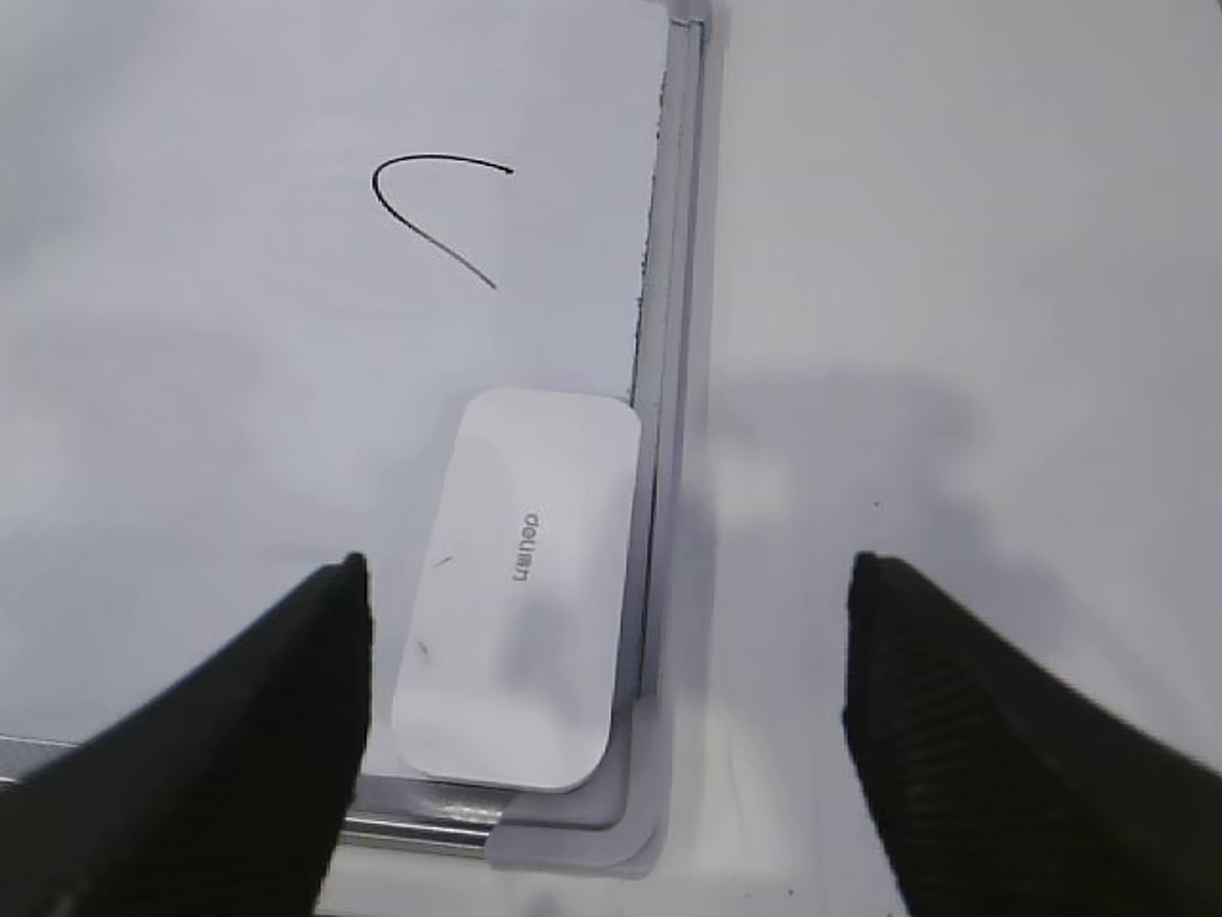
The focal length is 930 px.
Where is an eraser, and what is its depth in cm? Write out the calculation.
Location: (520, 583)
Endpoints: (421, 577), (622, 599)
Apparent span = sqrt((622 - 421)^2 + (599 - 577)^2) = 202 px
True span: about 6.0 cm
Distance = focal length * true span / apparent span = 930 * 6.0 / 202 = 27.6 cm
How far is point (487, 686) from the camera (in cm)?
26.2
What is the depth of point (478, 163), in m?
0.43
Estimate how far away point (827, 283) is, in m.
0.40
